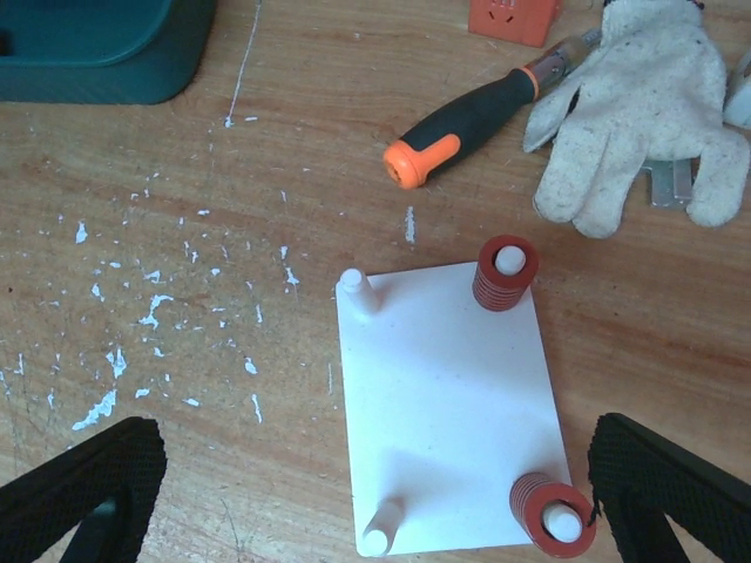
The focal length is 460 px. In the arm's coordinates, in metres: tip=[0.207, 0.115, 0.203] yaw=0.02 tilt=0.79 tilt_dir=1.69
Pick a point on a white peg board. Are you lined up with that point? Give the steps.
White peg board: at (452, 416)
Going straight down, the gripper lands at: (412, 431)
Gap right in the image ≈ 0.023 m
Gap up in the image ≈ 0.009 m
Image right, in the arm's axes = (cos(yaw), sin(yaw)) = (cos(0.02), sin(0.02)) = (1.000, 0.020)
Image up, in the arm's axes = (-sin(yaw), cos(yaw)) = (-0.020, 1.000)
Move = gap right × image right + gap up × image up = 0.023 × (1.000, 0.020) + 0.009 × (-0.020, 1.000) = (0.023, 0.009) m
Target = tip + move = (0.207, 0.115) + (0.023, 0.009) = (0.230, 0.124) m
Length of the move = √(0.023² + 0.009²) = 0.025 m
Lined up (within 0.02 m)? 0.025 ≥ 0.02, so no
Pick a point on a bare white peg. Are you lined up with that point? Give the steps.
Bare white peg: at (379, 534)
Going straight down, the gripper lands at: (412, 431)
Gap right in the image ≈ -0.013 m
Gap up in the image ≈ -0.042 m
Image right, in the arm's axes = (cos(yaw), sin(yaw)) = (cos(0.02), sin(0.02)) = (1.000, 0.020)
Image up, in the arm's axes = (-sin(yaw), cos(yaw)) = (-0.020, 1.000)
Move = gap right × image right + gap up × image up = -0.013 × (1.000, 0.020) + (-0.042) × (-0.020, 1.000) = (-0.012, -0.042) m
Target = tip + move = (0.207, 0.115) + (-0.012, -0.042) = (0.195, 0.073) m
Length of the move = √((-0.012)² + (-0.042)²) = 0.044 m
Lined up (within 0.02 m)? 0.044 ≥ 0.02, so no
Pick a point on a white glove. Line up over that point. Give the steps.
White glove: at (648, 88)
Going straight down, the gripper lands at: (412, 431)
Gap right in the image ≈ 0.148 m
Gap up in the image ≈ 0.195 m
Image right, in the arm's axes = (cos(yaw), sin(yaw)) = (cos(0.02), sin(0.02)) = (1.000, 0.020)
Image up, in the arm's axes = (-sin(yaw), cos(yaw)) = (-0.020, 1.000)
Move = gap right × image right + gap up × image up = 0.148 × (1.000, 0.020) + 0.195 × (-0.020, 1.000) = (0.144, 0.198) m
Target = tip + move = (0.207, 0.115) + (0.144, 0.198) = (0.351, 0.313) m
Length of the move = √(0.144² + 0.198²) = 0.245 m
Lined up before the move (within 0.02 m)? 0.245 ≥ 0.02, so no
